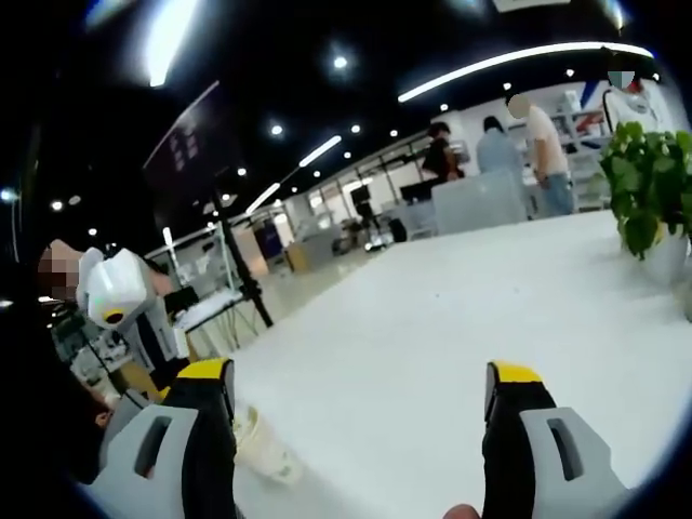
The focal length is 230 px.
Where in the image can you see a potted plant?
(647,195)

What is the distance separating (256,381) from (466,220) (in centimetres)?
109.2

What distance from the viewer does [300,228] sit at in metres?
5.885

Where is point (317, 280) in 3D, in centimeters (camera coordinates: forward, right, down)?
(466.0, -82.4, 35.6)

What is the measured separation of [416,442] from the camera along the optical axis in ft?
0.669

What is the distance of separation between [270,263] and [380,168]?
4.050 m

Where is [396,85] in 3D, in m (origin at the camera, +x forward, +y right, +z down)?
(3.111, 0.680, -3.119)

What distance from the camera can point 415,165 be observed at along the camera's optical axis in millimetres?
5789

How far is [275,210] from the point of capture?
5.903 metres

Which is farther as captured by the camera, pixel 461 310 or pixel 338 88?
pixel 338 88

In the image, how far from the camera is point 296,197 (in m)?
6.034

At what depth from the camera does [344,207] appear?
6.336m

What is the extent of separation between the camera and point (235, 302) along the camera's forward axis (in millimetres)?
643

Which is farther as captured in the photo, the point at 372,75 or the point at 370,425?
the point at 372,75

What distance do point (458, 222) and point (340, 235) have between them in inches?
206.83

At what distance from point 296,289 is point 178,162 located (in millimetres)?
4087

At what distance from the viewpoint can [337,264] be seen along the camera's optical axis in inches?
211.26

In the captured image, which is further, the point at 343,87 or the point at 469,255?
the point at 343,87
